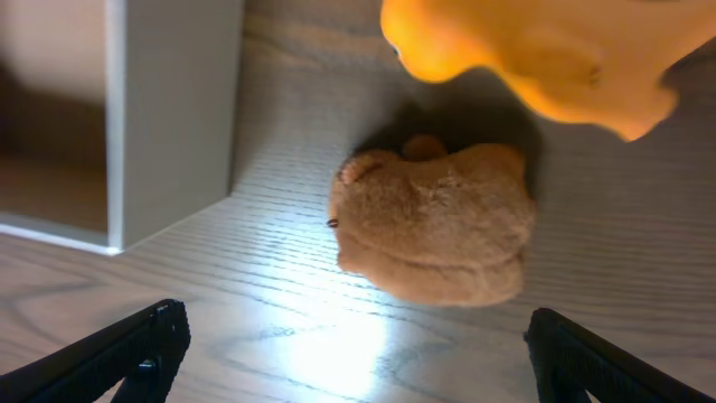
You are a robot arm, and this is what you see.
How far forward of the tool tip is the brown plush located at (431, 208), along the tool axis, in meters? 0.073 m
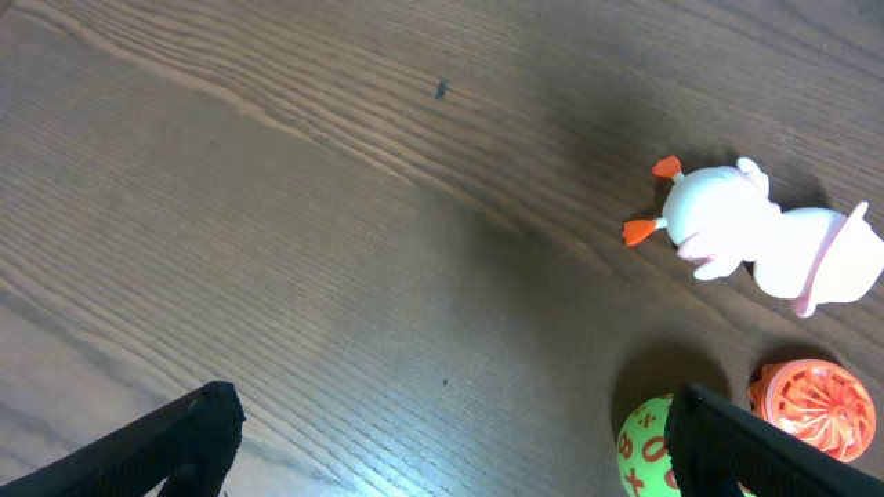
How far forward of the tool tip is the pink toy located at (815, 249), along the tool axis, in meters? 0.133 m
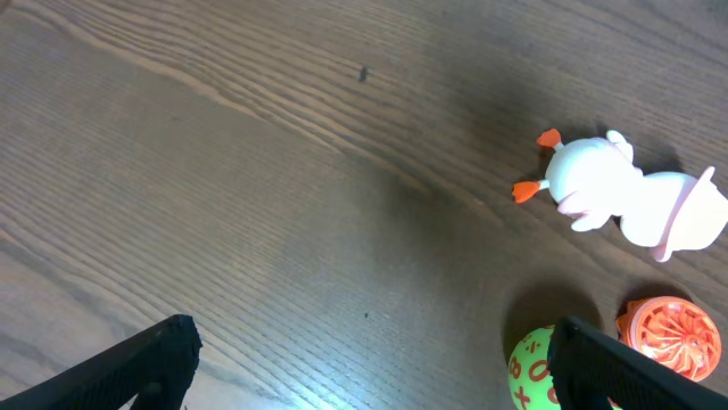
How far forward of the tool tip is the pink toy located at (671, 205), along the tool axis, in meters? 0.134 m
